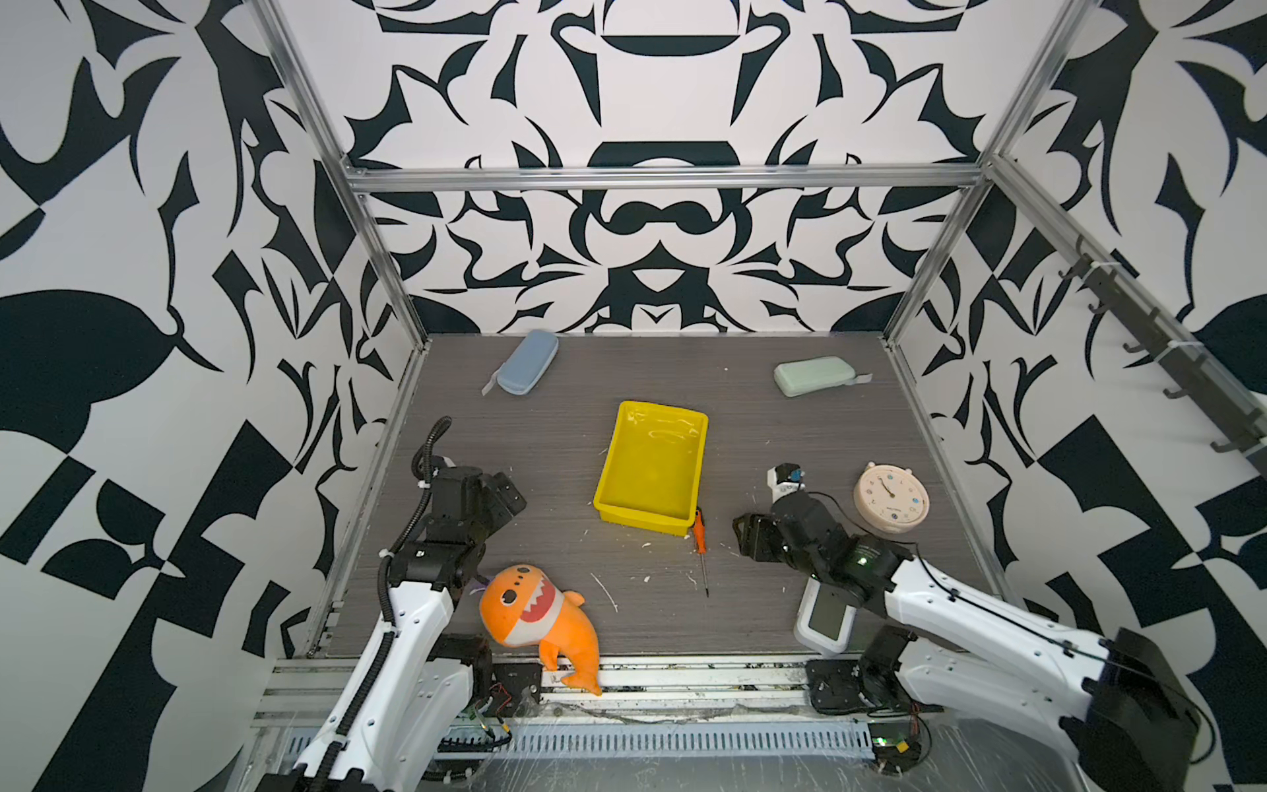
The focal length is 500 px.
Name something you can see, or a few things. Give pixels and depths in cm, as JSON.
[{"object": "blue zipper case", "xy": [522, 369], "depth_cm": 113.9}, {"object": "pink alarm clock", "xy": [892, 498], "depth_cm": 93.0}, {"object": "orange shark plush toy", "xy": [520, 608], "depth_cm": 74.6}, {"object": "yellow plastic bin", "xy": [650, 480], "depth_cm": 97.9}]
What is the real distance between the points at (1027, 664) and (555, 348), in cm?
96.8
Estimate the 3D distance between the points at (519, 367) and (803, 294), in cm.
69.2
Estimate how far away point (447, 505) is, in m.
0.62
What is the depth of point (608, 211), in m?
1.03
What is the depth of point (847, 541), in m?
0.64
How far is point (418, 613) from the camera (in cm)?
51.5
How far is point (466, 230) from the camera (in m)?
1.06
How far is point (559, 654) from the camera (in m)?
0.76
